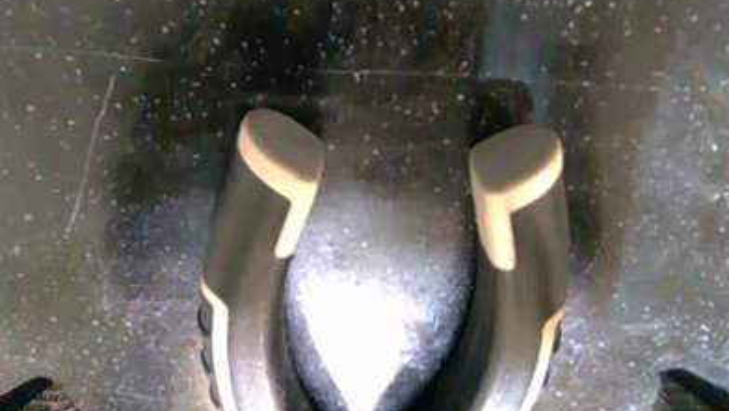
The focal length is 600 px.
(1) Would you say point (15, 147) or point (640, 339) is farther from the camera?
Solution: Point (640, 339), by depth.
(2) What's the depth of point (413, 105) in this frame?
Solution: About 0.09 m from the camera.
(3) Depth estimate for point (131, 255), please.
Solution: I'd say 0.10 m.
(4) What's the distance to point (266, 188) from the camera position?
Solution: The depth is 0.08 m.
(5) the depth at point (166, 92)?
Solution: Point (166, 92) sits about 0.09 m away.
